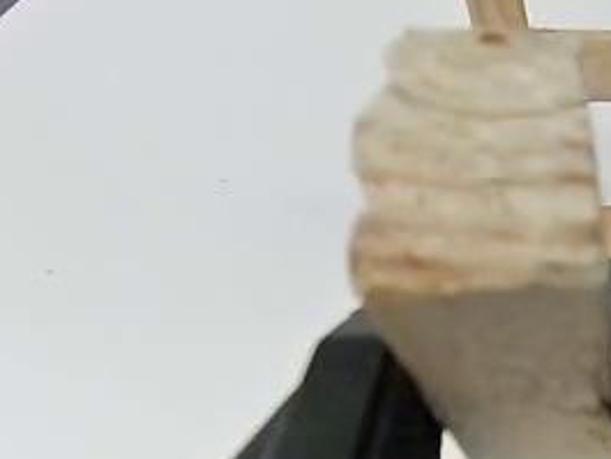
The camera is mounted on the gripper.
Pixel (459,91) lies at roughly 3.0 inches from the camera.
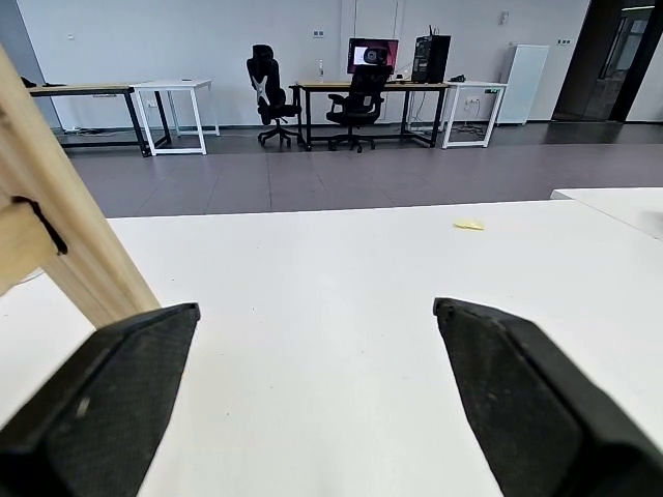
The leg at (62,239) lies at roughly 4.2 inches from the camera.
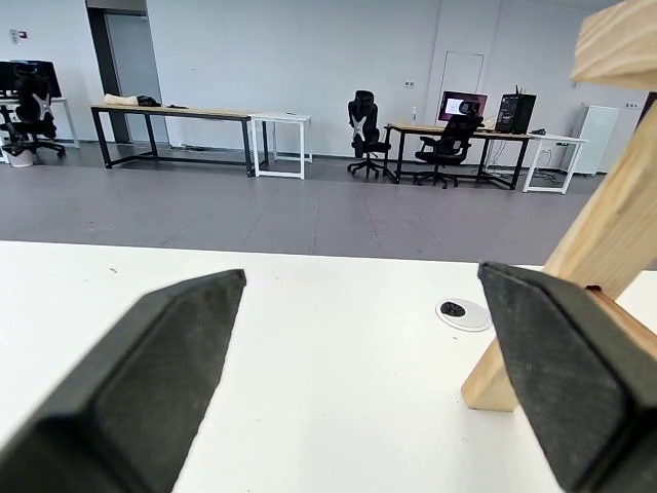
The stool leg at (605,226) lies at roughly 5.5 inches from the camera.
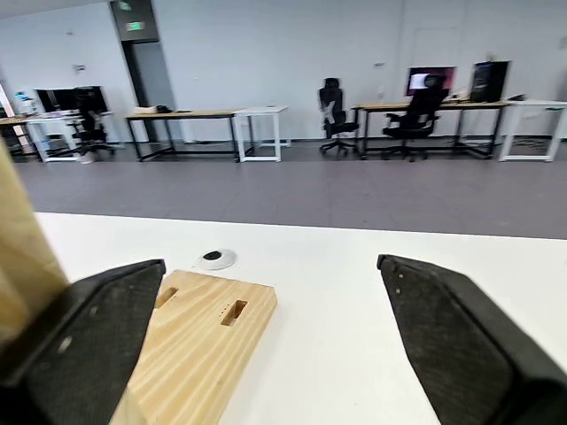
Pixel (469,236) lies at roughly 16.0 inches from the camera.
